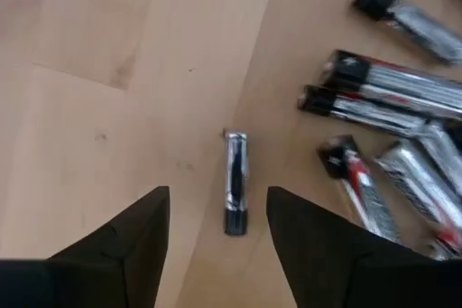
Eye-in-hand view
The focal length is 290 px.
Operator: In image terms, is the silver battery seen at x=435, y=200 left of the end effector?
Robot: nope
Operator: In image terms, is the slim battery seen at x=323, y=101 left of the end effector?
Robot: nope
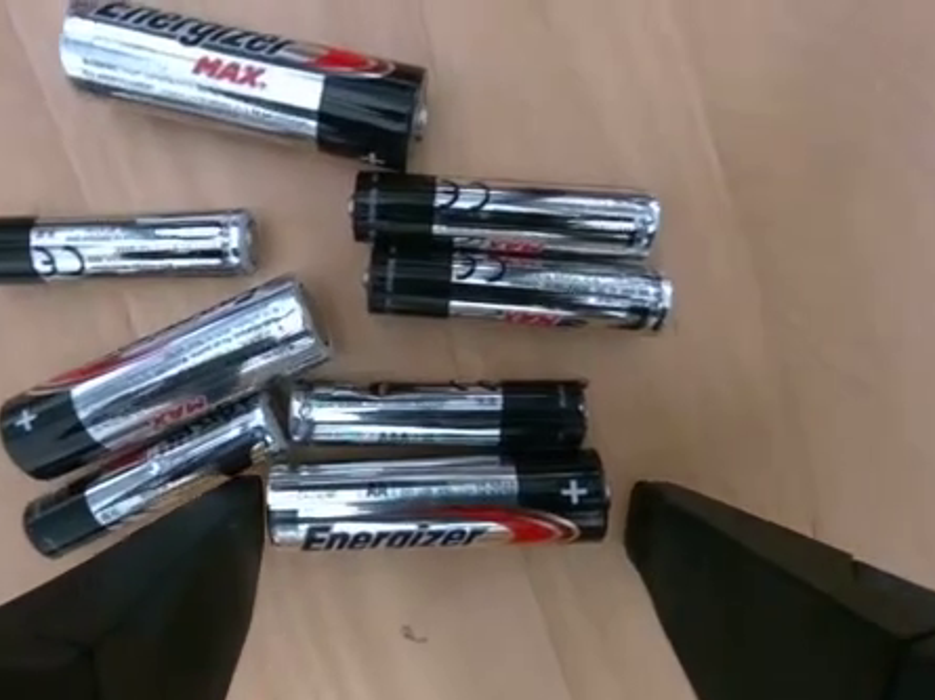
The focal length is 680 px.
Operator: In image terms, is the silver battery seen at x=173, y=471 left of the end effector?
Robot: yep
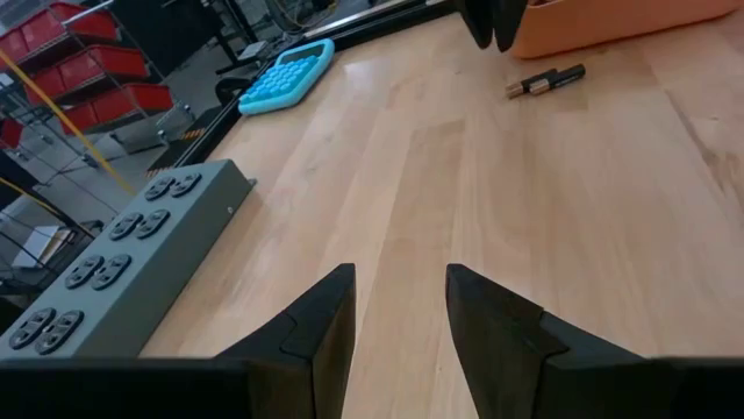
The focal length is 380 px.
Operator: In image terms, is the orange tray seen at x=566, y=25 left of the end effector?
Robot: nope
